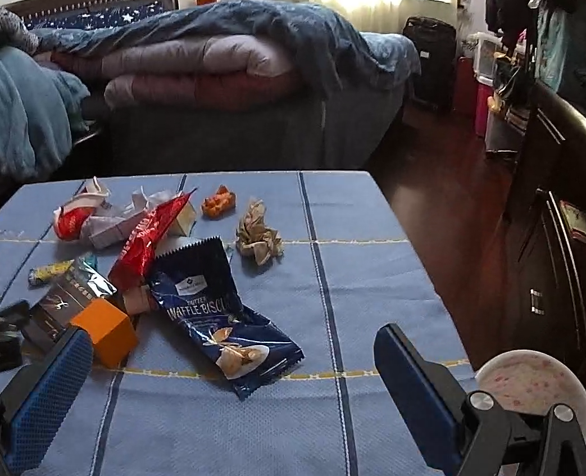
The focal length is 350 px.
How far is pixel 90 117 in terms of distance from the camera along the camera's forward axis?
0.827 m

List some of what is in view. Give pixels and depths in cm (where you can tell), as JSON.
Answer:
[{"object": "crumpled brown paper", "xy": [259, 231], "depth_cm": 32.8}, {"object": "bed", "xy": [237, 79], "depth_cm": 63.7}, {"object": "blue biscuit bag", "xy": [220, 309], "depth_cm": 26.6}, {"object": "pink-speckled liner", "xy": [537, 391]}]

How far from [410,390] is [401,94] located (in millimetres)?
1993

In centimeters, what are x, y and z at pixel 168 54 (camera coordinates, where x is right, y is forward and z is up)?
(-27.3, 67.8, 42.6)

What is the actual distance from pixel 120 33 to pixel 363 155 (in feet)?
3.036

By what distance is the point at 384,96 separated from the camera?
1.361 m

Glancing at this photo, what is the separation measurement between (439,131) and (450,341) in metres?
2.249

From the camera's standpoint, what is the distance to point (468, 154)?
6.254 ft

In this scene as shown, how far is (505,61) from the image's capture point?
1403 mm

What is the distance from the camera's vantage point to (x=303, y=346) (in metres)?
0.258

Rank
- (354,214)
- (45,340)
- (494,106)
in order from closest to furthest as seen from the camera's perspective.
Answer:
(45,340)
(354,214)
(494,106)

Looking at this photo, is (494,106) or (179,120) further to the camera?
(494,106)

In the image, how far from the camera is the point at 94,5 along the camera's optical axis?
5.805ft

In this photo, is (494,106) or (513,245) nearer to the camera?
(513,245)

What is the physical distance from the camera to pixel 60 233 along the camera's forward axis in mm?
307

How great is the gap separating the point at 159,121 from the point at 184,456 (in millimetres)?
777

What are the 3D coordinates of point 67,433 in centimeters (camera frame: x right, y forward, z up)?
(-15.0, 17.4, -14.1)

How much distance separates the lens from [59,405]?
2.92 inches
